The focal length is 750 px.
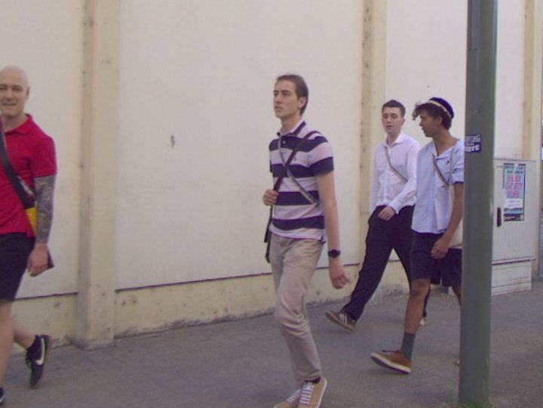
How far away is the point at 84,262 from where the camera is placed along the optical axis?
533 cm

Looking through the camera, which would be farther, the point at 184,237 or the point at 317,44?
the point at 317,44

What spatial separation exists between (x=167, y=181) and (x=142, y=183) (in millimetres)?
214

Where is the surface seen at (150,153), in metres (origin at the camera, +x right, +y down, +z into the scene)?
(-0.89, -0.37, 5.69)

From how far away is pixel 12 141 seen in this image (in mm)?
4173

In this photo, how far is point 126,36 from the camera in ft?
18.0

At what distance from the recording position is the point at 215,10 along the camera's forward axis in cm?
597

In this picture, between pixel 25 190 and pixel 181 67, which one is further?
pixel 181 67

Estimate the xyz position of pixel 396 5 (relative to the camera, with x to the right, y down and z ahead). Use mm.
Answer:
(1238, -1886, 7263)

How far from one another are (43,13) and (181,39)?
3.52ft

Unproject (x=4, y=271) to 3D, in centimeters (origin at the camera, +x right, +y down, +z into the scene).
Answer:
(-140, 34, 409)

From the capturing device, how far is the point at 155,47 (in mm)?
5655

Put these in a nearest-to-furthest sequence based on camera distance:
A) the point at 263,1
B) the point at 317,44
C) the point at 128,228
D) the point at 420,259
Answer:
the point at 420,259
the point at 128,228
the point at 263,1
the point at 317,44

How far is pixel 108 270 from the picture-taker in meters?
5.39

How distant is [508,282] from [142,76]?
4446 mm

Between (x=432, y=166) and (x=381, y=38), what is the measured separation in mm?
2266

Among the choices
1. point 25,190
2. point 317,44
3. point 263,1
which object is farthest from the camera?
point 317,44

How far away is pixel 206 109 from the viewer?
596 cm

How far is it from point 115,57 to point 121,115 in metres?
0.42

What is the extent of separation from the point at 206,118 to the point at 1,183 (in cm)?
210

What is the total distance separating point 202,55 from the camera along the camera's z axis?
592 cm

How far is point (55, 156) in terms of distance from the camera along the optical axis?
166 inches

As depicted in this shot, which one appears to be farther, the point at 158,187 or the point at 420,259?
the point at 158,187
